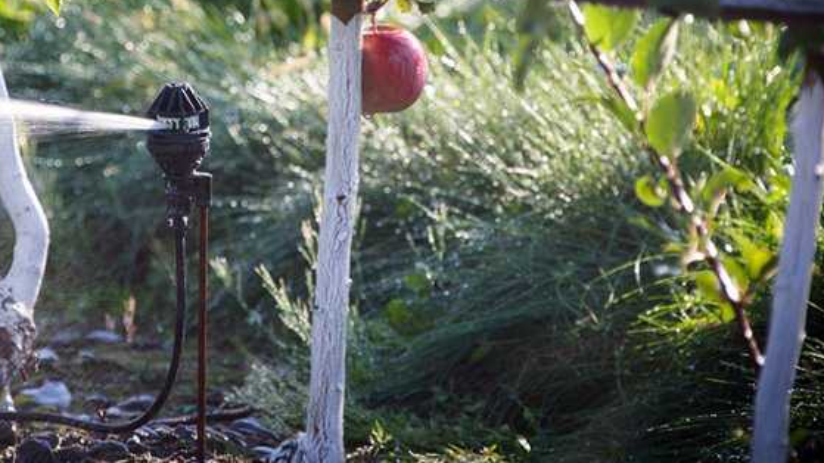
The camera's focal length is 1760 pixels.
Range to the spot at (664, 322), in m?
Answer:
1.765 m
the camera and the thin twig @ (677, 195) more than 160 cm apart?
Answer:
No
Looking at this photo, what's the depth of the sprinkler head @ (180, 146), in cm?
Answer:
133.1 cm
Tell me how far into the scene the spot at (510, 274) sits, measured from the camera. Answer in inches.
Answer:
76.9 in
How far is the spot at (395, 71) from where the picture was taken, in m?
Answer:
1.327 m
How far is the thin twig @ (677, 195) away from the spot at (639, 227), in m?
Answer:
0.806 m
